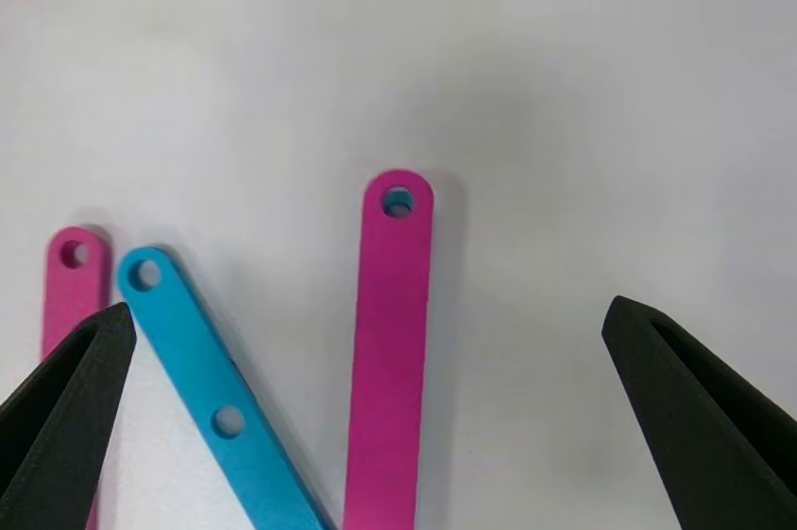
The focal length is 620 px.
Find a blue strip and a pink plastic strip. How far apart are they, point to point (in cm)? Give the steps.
Blue strip: at (168, 312), depth: about 18.3 cm
Pink plastic strip: at (395, 239), depth: about 17.0 cm
Offset across the image: about 6.9 cm
Depth offset = 18.3 - 17.0 = 1.3 cm
Distance = sqrt(offset across the image^2 + depth offset^2) = sqrt(6.9^2 + 1.3^2) = 7.0 cm
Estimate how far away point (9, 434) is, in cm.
9.1
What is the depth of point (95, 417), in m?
0.11
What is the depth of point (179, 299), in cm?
18.3
